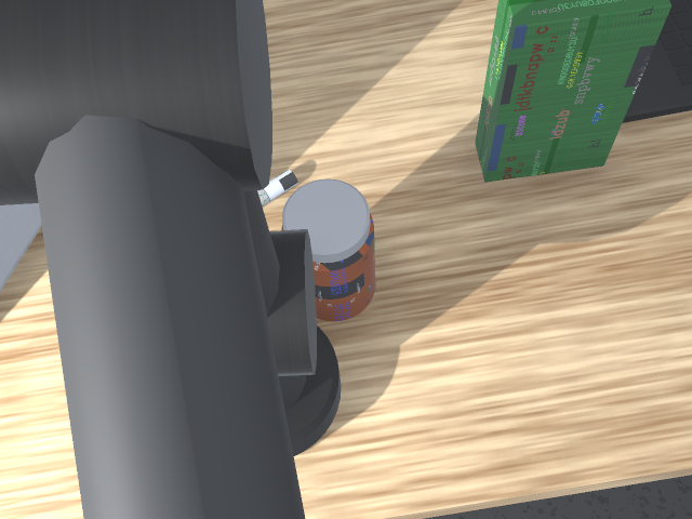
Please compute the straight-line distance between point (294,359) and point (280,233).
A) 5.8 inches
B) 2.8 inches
B) 2.8 inches
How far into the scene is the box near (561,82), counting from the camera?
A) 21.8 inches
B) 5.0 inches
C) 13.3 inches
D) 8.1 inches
A) 21.8 inches
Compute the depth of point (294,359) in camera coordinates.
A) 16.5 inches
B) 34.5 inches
A) 16.5 inches
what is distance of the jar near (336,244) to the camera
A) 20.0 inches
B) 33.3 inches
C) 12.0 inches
A) 20.0 inches
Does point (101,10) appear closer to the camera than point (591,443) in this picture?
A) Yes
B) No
A) Yes
